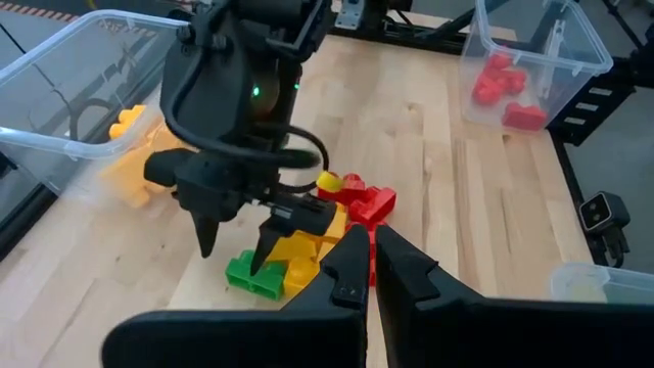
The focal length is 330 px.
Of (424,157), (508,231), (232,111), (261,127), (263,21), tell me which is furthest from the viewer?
(424,157)

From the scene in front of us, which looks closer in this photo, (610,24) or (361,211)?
(361,211)

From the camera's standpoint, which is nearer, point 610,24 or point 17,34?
point 17,34

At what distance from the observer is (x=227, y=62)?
21.1 cm

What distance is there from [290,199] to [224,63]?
133mm

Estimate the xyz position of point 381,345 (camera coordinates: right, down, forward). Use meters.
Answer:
(0.056, 0.171, 0.358)

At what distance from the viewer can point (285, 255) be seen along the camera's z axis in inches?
14.82

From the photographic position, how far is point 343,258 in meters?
0.080

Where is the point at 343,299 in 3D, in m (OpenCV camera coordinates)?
(0.003, 0.021, 0.062)

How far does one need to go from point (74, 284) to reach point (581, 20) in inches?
33.55

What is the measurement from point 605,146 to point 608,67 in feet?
6.527

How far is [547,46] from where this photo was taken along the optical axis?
66.7 centimetres

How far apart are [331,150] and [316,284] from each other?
1.546ft

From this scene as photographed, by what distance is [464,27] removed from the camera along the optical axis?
724 millimetres

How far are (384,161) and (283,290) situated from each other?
10.30 inches

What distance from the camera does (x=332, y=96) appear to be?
0.620 m

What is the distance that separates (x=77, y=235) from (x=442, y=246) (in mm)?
467

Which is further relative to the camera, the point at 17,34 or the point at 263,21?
the point at 17,34

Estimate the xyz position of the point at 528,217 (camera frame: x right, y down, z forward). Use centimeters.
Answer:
(29.0, 4.3, 47.8)

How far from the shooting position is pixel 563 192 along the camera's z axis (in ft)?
1.682

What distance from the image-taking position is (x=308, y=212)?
0.976ft

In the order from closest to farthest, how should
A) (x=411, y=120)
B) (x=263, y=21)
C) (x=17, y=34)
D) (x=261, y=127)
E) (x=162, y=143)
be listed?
(x=263, y=21)
(x=261, y=127)
(x=162, y=143)
(x=411, y=120)
(x=17, y=34)

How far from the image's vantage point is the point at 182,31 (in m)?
0.203
